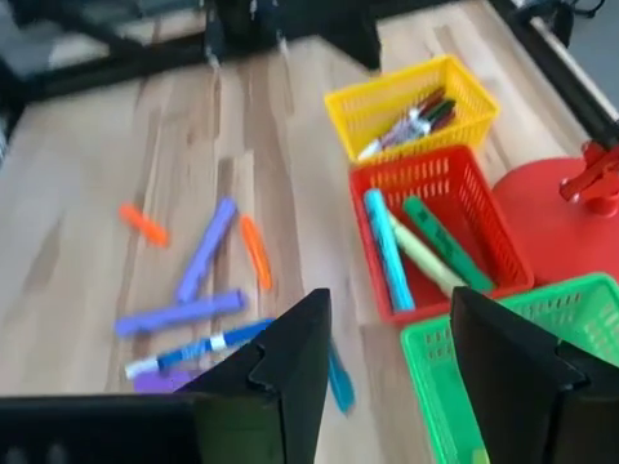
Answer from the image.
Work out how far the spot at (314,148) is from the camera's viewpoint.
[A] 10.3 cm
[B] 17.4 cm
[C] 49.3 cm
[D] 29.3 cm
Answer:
[C]
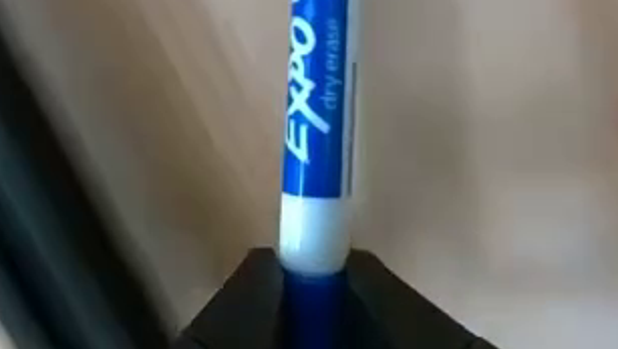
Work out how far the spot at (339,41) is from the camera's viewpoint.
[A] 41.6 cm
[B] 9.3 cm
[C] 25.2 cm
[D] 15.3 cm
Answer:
[B]
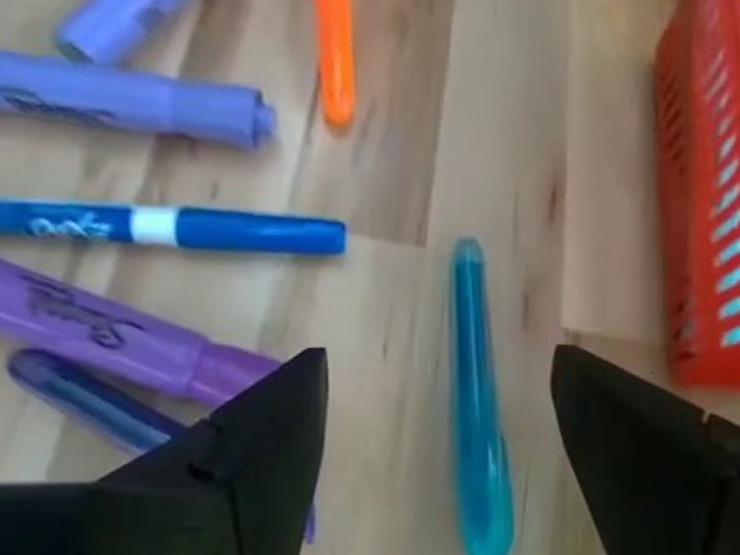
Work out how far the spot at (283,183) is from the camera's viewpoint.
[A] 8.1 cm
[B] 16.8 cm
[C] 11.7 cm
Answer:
[B]
